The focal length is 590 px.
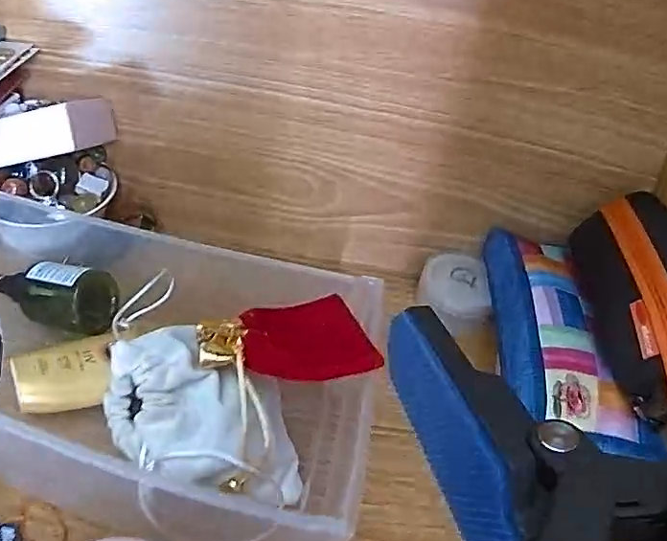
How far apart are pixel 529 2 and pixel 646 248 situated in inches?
6.90

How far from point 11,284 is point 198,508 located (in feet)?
0.717

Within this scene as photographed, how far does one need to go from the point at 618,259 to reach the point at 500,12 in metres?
0.177

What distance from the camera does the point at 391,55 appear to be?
1.256 ft

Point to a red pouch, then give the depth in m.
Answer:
(311, 341), 0.301 m

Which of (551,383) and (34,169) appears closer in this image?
(551,383)

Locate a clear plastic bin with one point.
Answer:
[96, 470]

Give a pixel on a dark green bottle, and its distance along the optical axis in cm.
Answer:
(71,292), 31.6 cm

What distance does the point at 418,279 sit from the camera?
0.460m

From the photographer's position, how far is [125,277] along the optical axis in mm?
355

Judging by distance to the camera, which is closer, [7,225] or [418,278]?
[7,225]

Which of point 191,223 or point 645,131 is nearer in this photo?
point 645,131

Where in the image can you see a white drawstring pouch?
(200, 407)

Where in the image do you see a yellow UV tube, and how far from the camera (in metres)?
[60, 374], 0.296 metres

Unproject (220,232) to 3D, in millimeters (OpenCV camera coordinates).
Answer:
(-90, -31, 469)

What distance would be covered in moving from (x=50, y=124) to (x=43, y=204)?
0.055m

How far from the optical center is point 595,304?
0.362 m

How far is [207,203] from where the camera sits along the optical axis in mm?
455

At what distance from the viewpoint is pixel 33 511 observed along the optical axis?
258 mm

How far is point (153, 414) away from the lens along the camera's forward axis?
10.82 inches

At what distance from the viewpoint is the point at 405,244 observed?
47.0 cm

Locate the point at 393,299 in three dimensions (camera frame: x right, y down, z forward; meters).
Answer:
(0.047, 0.023, 0.459)
